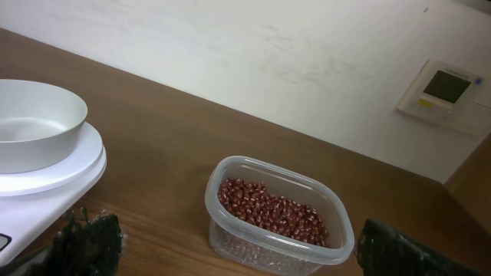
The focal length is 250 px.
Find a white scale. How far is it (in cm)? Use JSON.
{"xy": [40, 192], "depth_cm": 24.0}
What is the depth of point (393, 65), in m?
0.55
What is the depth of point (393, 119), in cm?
60.2
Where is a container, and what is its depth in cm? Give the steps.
Location: (284, 256)
Edges: (205, 197), (352, 246)
Span in pixels = sqrt((352 - 205)**2 + (246 - 197)**2) = 155 px
Actual span ~ 15.3 cm
Depth = focal length * actual span / span in pixels = 250 * 15.3 / 155 = 24.7 cm
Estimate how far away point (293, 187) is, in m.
0.32
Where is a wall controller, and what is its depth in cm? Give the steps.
Location: (446, 98)
Edges: (440, 125), (460, 69)
Span in pixels = sqrt((460 - 440)**2 + (125 - 69)**2) = 59 px
Actual span ~ 12.8 cm
Depth = focal length * actual span / span in pixels = 250 * 12.8 / 59 = 54.2 cm
